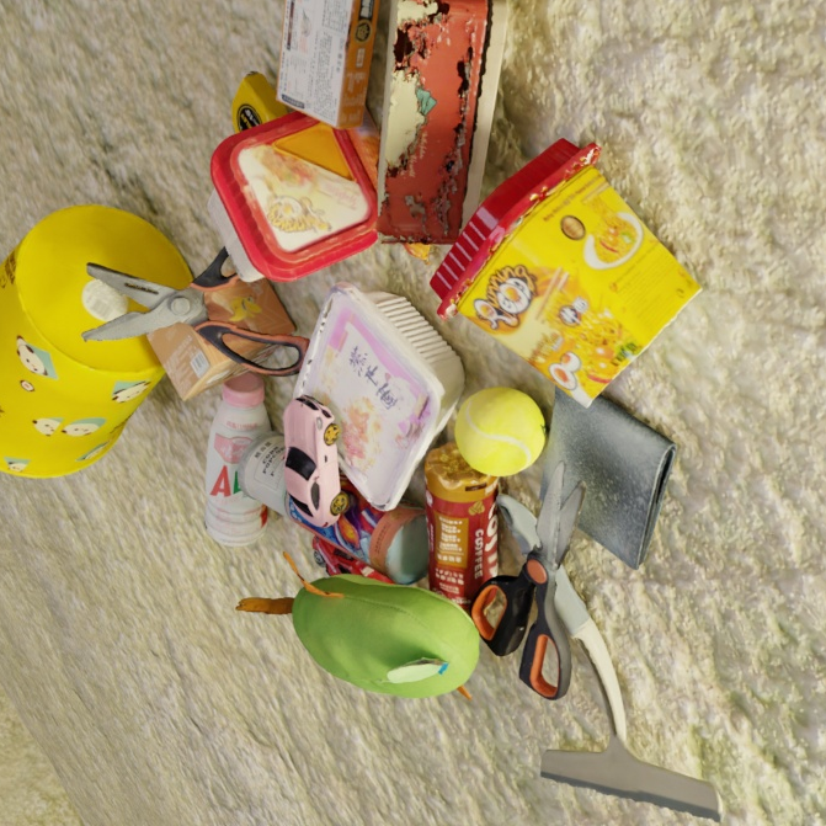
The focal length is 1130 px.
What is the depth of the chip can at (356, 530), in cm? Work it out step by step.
Edges: (243, 459), (428, 556)
Real size across the view ~ 19.0 cm
Size in the image = sqrt((428 - 243)**2 + (556 - 459)**2) = 209 px
Distance from the camera = focal length * real size / size in the image = 1130 * 19.0 / 209 = 102.7 cm
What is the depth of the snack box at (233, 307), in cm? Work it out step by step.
Edges: (162, 367), (282, 302)
Real size across the view ~ 12.6 cm
Size in the image = sqrt((282 - 162)**2 + (367 - 302)**2) = 136 px
Distance from the camera = focal length * real size / size in the image = 1130 * 12.6 / 136 = 104.7 cm
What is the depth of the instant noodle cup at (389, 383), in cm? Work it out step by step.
Edges: (433, 326), (343, 471)
Real size across the view ~ 13.8 cm
Size in the image = sqrt((433 - 343)**2 + (471 - 326)**2) = 171 px
Distance from the camera = focal length * real size / size in the image = 1130 * 13.8 / 171 = 91.2 cm
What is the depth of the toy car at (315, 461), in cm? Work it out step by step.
Edges: (305, 396), (320, 527)
Real size across the view ~ 11.2 cm
Size in the image = sqrt((320 - 305)**2 + (527 - 396)**2) = 132 px
Distance from the camera = focal length * real size / size in the image = 1130 * 11.2 / 132 = 95.9 cm
